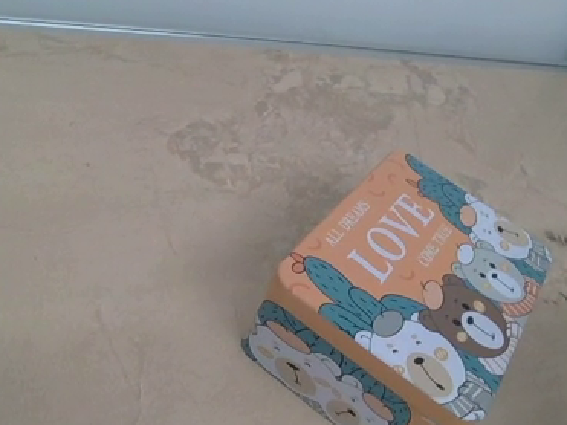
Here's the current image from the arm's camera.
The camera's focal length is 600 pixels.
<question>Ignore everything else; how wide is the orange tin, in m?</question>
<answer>0.128m</answer>
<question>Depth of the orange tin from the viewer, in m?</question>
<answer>0.318m</answer>
